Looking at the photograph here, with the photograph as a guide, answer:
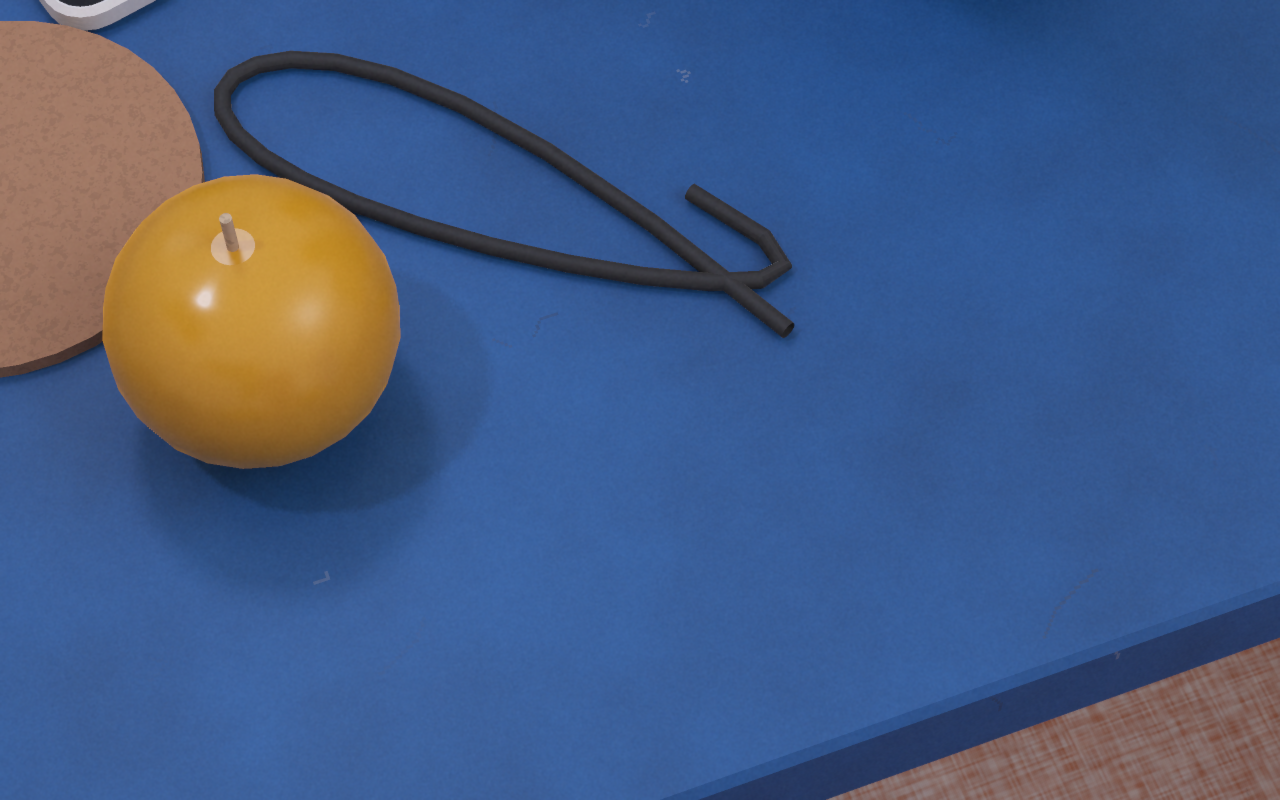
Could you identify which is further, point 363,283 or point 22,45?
point 22,45

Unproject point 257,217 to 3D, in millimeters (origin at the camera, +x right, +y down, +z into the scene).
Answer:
(-78, -37, 533)

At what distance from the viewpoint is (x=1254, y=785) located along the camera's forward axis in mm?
1491

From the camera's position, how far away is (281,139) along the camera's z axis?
61.2 centimetres

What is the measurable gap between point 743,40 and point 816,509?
12.7 cm

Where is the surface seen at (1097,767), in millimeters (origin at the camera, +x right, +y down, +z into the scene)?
(261, 210, 1498)

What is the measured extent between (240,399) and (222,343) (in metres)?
0.012

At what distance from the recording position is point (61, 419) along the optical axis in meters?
0.575

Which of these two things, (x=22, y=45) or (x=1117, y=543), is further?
(x=22, y=45)

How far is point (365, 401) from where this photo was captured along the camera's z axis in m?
0.545

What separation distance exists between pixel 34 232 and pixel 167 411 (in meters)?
0.084

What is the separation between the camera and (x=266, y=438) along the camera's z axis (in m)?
0.534

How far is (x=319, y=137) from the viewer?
0.612 meters

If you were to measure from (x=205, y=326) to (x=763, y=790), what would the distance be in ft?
0.485

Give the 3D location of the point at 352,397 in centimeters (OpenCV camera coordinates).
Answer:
(-5.9, -0.1, 53.9)

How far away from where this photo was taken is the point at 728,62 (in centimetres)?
62.2

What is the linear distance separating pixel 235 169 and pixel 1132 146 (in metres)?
0.208

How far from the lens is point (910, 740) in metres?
0.546

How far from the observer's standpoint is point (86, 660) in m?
0.545

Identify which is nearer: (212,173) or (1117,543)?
(1117,543)

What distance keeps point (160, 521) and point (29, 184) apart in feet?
0.306
